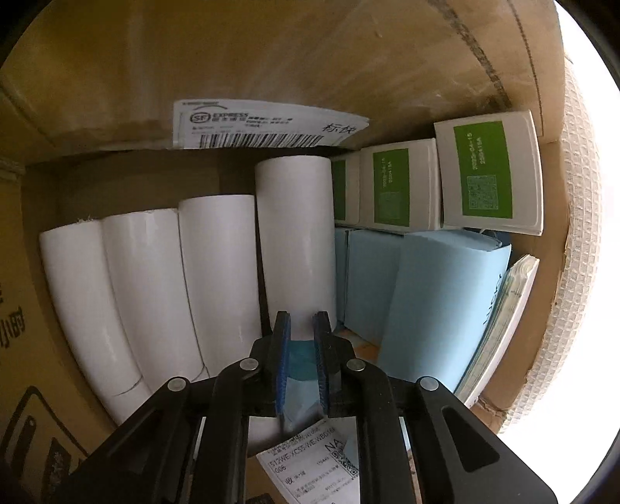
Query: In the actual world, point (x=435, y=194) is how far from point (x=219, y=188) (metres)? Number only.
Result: 0.123
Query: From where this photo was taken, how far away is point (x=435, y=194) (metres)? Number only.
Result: 0.098
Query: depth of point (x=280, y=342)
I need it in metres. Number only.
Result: 0.093
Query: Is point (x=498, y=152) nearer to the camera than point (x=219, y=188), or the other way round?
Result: point (x=498, y=152)
